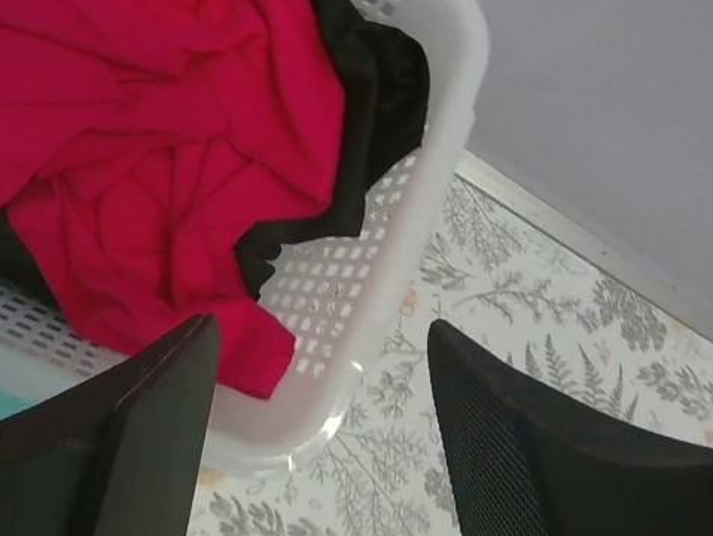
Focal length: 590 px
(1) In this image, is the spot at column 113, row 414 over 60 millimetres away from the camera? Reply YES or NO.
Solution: YES
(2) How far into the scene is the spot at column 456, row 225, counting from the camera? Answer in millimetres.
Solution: 410 millimetres
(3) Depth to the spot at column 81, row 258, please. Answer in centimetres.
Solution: 27.2 centimetres
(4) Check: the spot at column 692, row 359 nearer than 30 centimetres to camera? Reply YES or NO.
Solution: NO
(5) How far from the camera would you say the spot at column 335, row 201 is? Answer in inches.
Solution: 12.0 inches
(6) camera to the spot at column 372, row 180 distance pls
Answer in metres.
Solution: 0.303 metres
